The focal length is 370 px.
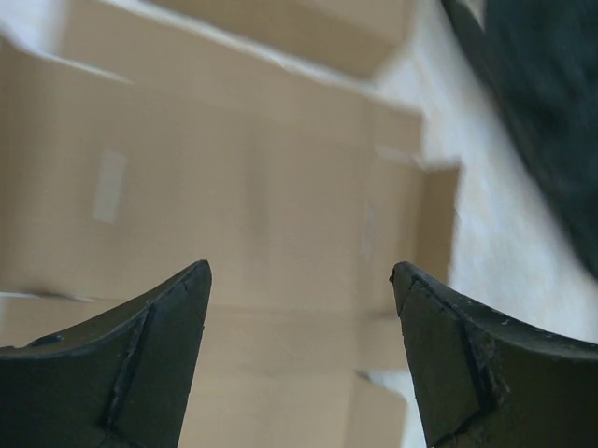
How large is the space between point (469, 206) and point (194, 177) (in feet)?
1.122

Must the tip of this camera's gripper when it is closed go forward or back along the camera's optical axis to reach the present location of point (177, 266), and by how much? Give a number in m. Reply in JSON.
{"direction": "forward", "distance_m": 0.168}

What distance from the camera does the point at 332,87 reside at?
387mm

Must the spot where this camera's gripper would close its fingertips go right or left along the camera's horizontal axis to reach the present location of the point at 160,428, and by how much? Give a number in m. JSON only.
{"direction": "left", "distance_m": 0.040}

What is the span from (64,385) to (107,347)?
0.013 m

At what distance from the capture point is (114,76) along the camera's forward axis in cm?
30.1

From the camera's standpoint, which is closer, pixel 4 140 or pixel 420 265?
pixel 4 140

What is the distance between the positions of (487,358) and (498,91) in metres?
0.463

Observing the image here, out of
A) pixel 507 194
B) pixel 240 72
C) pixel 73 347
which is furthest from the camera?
pixel 507 194

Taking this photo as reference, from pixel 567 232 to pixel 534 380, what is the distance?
59.5 centimetres

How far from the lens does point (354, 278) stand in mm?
392

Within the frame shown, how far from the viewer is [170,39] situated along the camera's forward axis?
32.0 centimetres

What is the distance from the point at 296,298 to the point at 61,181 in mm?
227

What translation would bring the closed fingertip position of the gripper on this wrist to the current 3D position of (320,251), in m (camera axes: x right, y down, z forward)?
(0.016, 0.008, 0.226)

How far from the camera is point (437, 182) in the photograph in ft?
1.358

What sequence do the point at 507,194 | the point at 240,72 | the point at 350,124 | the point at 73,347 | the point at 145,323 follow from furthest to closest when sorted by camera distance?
1. the point at 507,194
2. the point at 350,124
3. the point at 240,72
4. the point at 145,323
5. the point at 73,347

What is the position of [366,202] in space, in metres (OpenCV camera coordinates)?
(0.069, -0.025, 0.401)

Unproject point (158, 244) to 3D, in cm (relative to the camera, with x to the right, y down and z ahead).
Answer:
(-12.4, 1.7, 31.1)

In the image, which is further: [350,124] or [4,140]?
[350,124]

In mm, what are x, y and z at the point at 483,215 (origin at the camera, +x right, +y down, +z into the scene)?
(237, -13, 478)

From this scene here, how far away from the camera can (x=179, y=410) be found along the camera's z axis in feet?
0.376

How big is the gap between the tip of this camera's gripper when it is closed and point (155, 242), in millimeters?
205

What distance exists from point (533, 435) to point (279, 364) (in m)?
0.312

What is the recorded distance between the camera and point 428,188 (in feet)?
1.392

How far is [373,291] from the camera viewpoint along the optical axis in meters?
0.402

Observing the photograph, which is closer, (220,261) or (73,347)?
(73,347)

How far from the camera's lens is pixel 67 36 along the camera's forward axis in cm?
28.7
